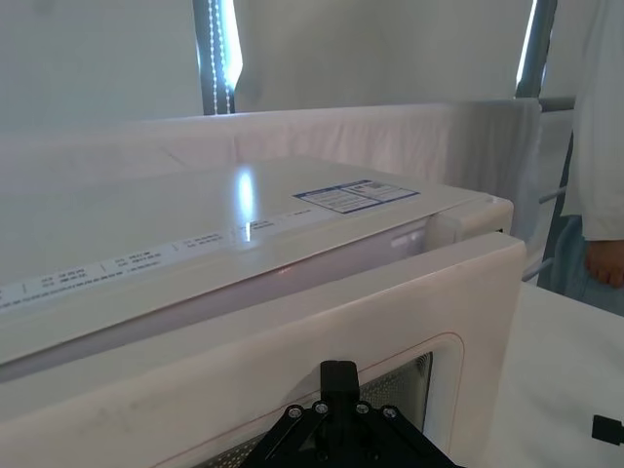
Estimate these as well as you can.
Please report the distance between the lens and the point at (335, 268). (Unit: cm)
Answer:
23.3 cm
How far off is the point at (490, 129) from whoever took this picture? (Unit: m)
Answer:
0.958 m
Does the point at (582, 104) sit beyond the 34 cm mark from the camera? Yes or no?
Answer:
yes
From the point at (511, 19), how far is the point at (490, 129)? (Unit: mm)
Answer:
766 mm
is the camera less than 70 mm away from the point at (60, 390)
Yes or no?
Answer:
no
